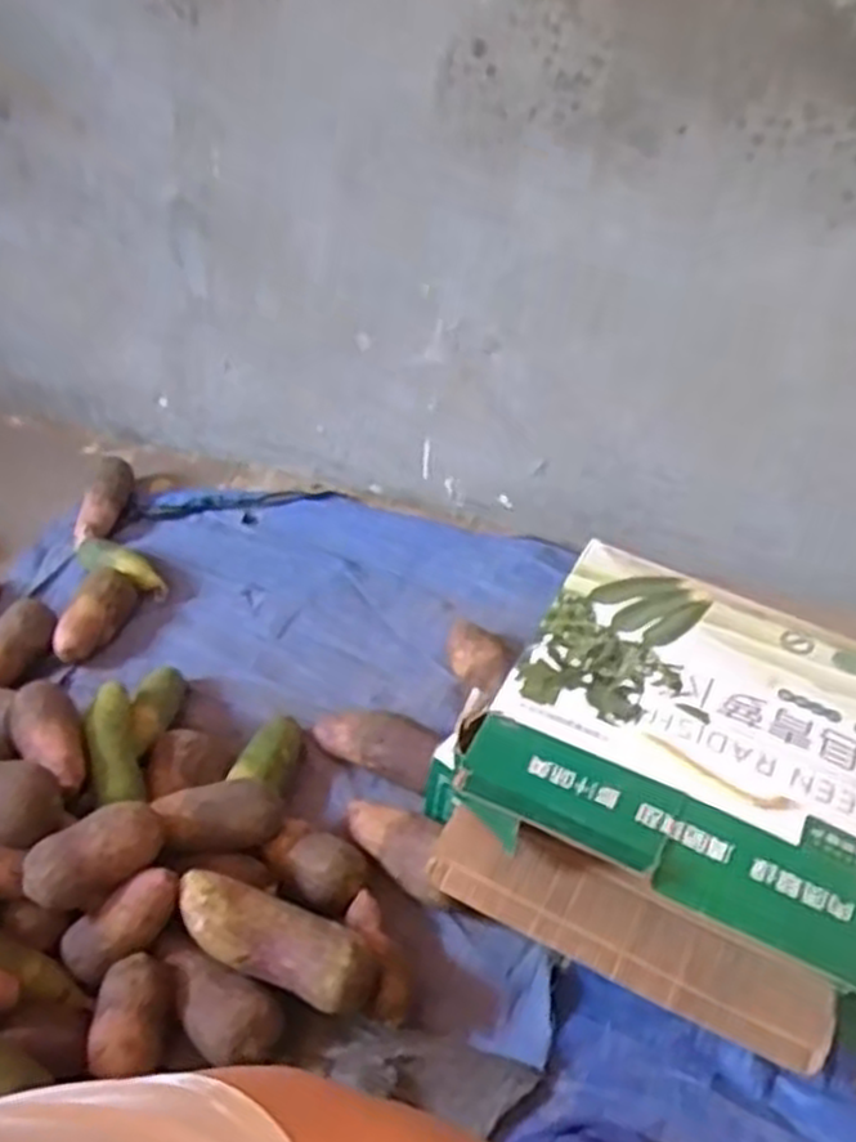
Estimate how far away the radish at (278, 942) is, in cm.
86.8
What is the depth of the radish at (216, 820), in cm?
96.3
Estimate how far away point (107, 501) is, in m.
1.426
